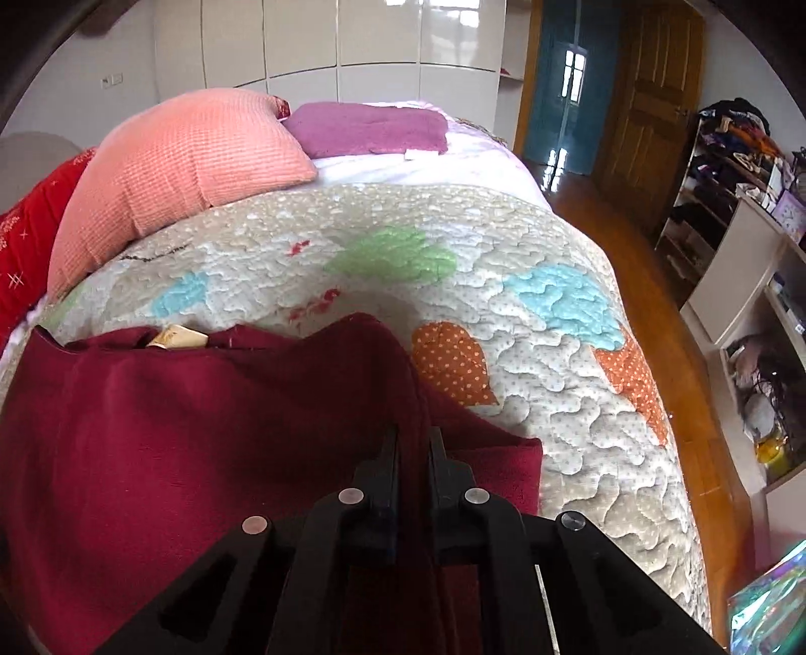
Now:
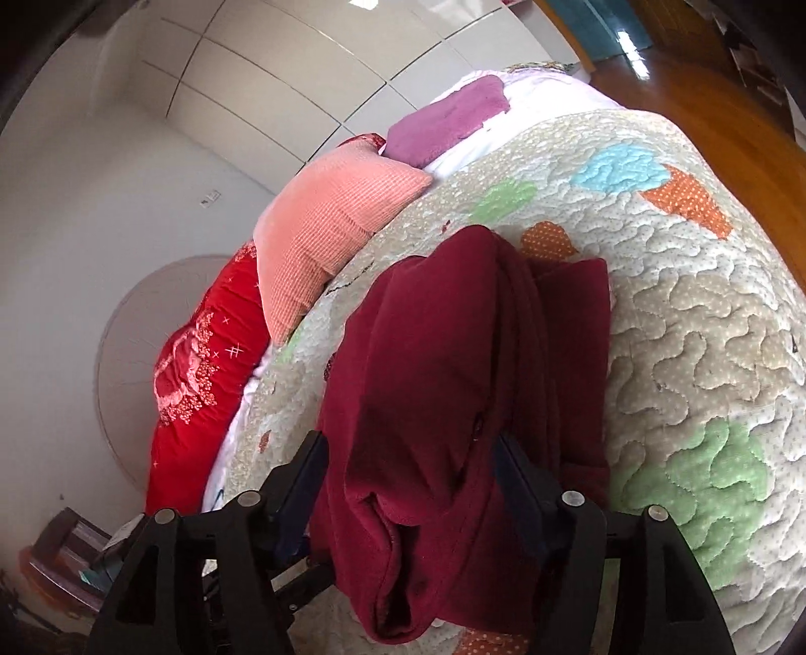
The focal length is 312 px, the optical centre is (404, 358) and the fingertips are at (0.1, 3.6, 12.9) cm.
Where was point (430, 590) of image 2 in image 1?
out of view
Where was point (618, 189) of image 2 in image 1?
[565, 329]
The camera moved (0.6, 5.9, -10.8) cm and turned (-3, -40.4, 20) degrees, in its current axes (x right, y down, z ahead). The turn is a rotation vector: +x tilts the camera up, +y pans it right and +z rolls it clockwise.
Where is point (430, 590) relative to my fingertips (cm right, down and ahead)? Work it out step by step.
Same point in image 1: out of view, so can't triangulate
Depth ≈ 11.0 cm
Right of the camera ≈ 1.1 cm
Down from the camera ≈ 10.3 cm
Offset = (right, down, depth) - fingertips = (1.1, 10.3, 11.0) - (0.1, 3.6, 12.9) = (1.0, 6.7, -1.9) cm
If I closed now, would that point be between the fingertips? no
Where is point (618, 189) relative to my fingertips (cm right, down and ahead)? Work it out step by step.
Same point in image 1: (565, 329)
Lens distortion: too large to triangulate
Depth ≈ 18.1 cm
Right of the camera ≈ 17.4 cm
Down from the camera ≈ -13.7 cm
Offset = (right, down, depth) - fingertips = (17.4, -13.7, 18.1) - (0.1, 3.6, 12.9) = (17.3, -17.3, 5.2) cm
If I closed now, would that point be between the fingertips? no
